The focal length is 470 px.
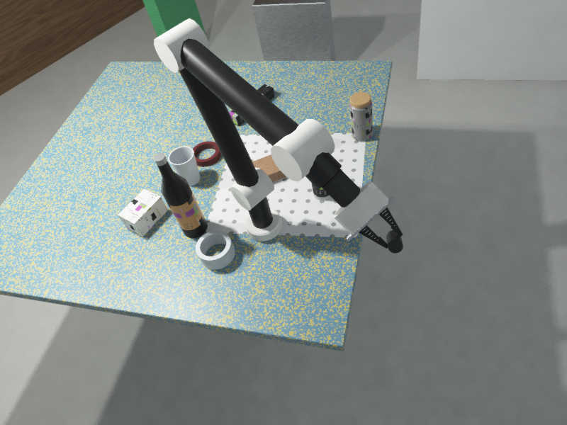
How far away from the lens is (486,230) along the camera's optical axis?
214.8cm

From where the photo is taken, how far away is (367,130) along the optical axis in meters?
1.506

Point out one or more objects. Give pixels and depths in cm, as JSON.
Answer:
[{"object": "jar", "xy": [361, 116], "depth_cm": 145.7}, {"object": "cylinder", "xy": [394, 242], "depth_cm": 84.8}, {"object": "bottle", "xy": [181, 200], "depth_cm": 127.4}]

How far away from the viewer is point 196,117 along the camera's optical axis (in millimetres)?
1768

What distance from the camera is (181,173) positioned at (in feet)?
4.882

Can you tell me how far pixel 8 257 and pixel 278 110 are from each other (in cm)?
110.0

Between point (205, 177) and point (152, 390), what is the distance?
0.967 m

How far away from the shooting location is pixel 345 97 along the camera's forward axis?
170.0cm

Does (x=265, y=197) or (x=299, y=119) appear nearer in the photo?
(x=265, y=197)

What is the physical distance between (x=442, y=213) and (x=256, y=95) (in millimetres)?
1598

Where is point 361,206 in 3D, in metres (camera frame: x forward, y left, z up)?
(0.849, -0.140, 0.011)

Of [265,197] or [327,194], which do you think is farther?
[327,194]

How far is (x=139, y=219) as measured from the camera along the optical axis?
1.402 metres

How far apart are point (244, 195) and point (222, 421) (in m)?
1.050

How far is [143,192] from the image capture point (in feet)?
4.809

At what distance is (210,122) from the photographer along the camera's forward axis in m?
1.094

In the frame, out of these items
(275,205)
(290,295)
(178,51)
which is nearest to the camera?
(178,51)

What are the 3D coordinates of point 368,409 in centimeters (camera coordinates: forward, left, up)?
(174.9, -31.5, -73.1)
